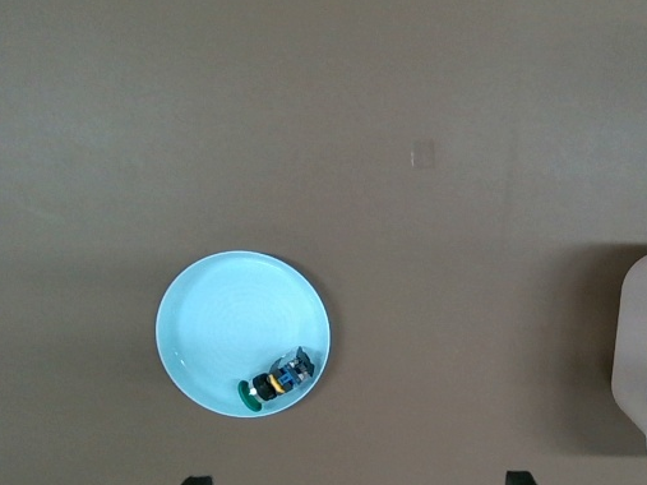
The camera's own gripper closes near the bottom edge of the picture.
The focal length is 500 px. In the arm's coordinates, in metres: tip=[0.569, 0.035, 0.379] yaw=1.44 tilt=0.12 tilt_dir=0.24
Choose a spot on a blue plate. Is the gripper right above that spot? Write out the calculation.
Blue plate: at (239, 310)
Where the gripper would land: (370, 285)
Gap right in the picture ≈ -0.143 m
Gap up in the picture ≈ -0.023 m
Picture right, in the arm's axes = (cos(yaw), sin(yaw)) = (cos(1.44), sin(1.44)) = (0.130, 0.991)
Picture up, in the arm's axes = (-sin(yaw), cos(yaw)) = (-0.991, 0.130)
Move = gap right × picture right + gap up × picture up = -0.143 × (0.130, 0.991) + (-0.023) × (-0.991, 0.130) = (0.004, -0.145) m
New position = tip + move = (0.569, 0.035) + (0.004, -0.145) = (0.573, -0.110) m
Distance to move = √(0.004² + (-0.145)²) = 0.145 m
Lined up (within 0.02 m)? 0.145 ≥ 0.02, so no
